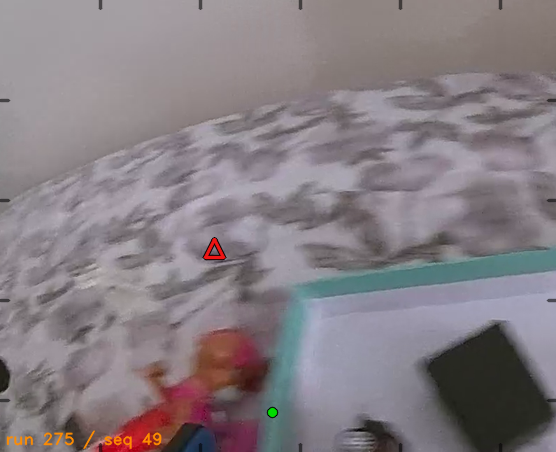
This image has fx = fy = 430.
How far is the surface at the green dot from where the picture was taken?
The surface at the green dot sits about 0.182 m away.
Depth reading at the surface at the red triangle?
Somewhere near 0.334 m.
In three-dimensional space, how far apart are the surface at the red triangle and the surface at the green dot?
Roughly 0.172 m in a straight line.
